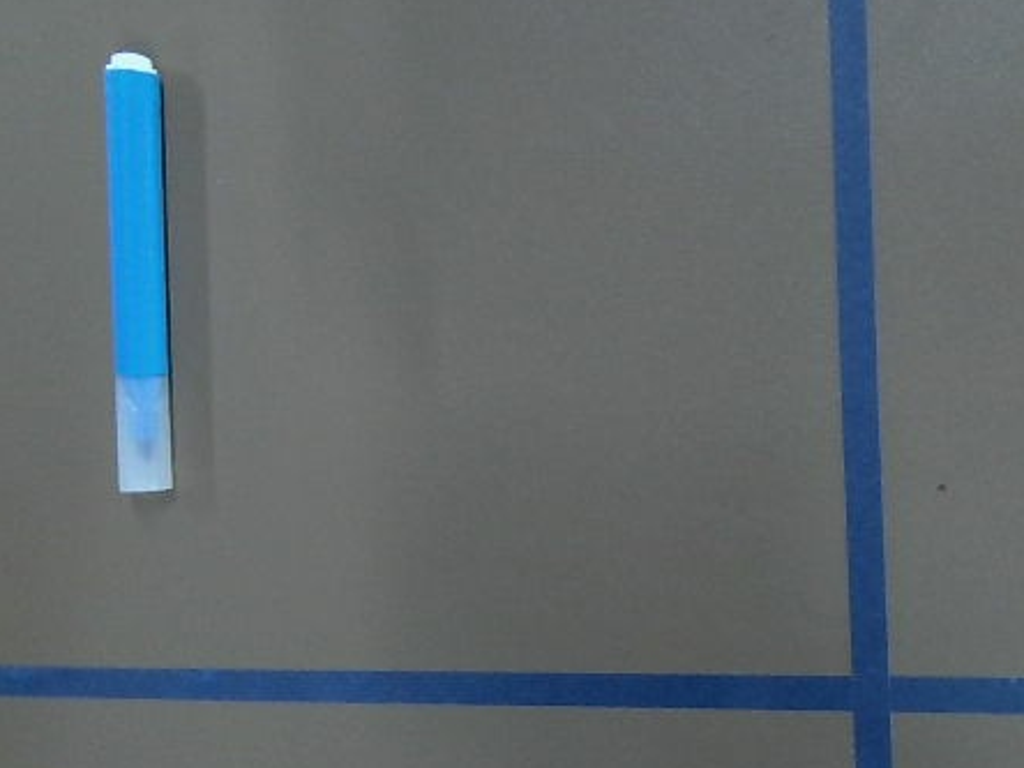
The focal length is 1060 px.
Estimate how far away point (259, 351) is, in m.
0.33
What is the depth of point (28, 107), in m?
0.34
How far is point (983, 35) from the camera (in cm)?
28.9
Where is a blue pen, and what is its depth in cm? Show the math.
Location: (132, 81)
Edge pixels: (131, 53), (146, 491)
Size in the image = sqrt((146 - 131)^2 + (491 - 53)^2) = 438 px
Physical size ≈ 13.4 cm
Distance = focal length * physical size / size in the image = 1060 * 13.4 / 438 = 32.4 cm
